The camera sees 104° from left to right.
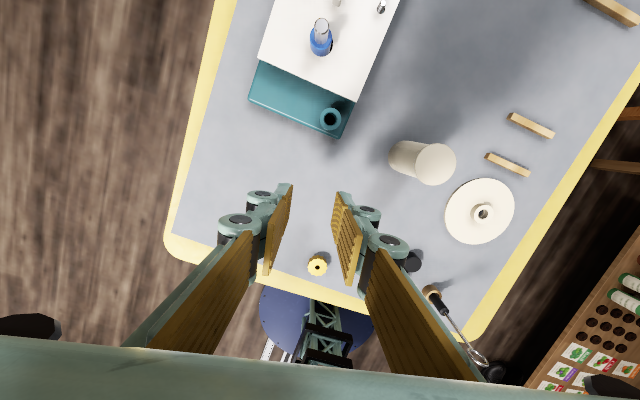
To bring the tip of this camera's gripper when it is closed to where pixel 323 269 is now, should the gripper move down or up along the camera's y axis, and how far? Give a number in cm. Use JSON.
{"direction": "down", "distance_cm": 8.0}

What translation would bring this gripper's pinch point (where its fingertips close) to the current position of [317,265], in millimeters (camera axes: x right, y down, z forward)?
(3, 77, 140)

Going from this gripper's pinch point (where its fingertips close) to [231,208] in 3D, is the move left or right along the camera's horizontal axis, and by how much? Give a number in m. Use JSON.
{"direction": "left", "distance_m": 0.106}

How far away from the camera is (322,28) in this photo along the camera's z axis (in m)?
0.200

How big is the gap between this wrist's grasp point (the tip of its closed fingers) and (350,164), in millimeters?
129

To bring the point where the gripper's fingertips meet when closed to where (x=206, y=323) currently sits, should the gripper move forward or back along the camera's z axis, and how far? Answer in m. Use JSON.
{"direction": "back", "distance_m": 0.123}

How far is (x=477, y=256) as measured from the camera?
345 mm

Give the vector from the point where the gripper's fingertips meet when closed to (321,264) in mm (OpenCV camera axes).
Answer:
(8, 73, 127)

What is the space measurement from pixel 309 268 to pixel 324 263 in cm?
2.1

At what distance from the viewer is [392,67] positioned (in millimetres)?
281

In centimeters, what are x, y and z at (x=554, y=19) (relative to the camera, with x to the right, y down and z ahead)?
(25.5, -19.6, 27.3)

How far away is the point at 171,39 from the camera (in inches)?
38.50

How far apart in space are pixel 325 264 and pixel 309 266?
2.1 centimetres

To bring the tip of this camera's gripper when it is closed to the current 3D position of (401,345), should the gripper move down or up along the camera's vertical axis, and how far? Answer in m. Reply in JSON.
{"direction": "down", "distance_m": 0.040}

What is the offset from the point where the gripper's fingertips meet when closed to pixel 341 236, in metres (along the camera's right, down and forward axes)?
(0.021, 0.013, -0.030)

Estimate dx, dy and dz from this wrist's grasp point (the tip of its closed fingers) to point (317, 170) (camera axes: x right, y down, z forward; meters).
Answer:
(0.003, -0.048, 0.110)

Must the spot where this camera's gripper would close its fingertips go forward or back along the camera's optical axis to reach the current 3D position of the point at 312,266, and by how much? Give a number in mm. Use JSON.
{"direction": "forward", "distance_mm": 128}

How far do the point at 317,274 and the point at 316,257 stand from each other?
2.3 centimetres

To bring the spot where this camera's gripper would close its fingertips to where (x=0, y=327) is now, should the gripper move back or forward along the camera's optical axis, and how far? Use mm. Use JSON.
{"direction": "back", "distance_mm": 167}

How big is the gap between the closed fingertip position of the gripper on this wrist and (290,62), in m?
0.153
